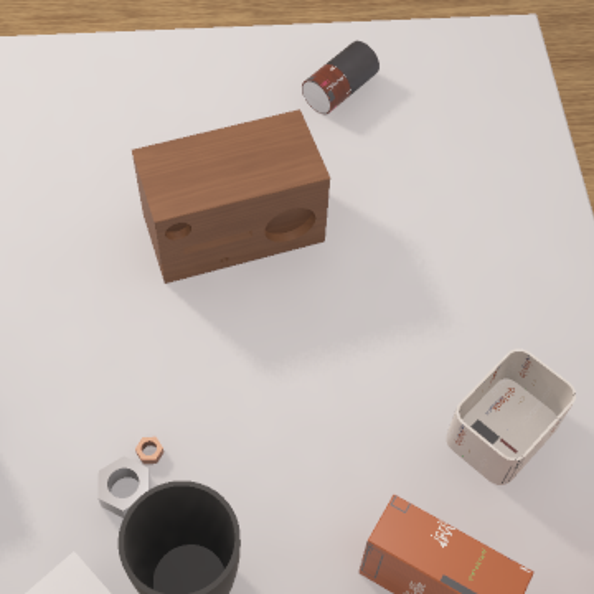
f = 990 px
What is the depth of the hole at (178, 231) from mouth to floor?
0.7 cm

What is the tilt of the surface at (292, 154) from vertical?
90 degrees

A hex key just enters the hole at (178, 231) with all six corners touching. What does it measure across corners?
1.9 cm

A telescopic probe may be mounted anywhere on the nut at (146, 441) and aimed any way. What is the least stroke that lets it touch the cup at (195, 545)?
5.4 cm

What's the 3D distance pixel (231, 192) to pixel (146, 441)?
17.8 cm

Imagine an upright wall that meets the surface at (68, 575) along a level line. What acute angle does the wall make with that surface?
90 degrees

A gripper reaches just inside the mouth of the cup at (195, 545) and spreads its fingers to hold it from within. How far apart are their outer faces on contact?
6.1 cm

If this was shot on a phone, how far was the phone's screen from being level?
31 degrees

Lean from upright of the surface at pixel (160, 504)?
3 degrees

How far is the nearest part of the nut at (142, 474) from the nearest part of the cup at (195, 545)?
2.8 cm

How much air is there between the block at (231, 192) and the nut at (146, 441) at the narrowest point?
12.5 cm

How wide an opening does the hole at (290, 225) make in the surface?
3.9 cm

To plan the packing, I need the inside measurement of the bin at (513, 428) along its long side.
6.8 cm

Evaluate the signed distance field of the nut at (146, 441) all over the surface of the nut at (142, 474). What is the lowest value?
0.6 cm

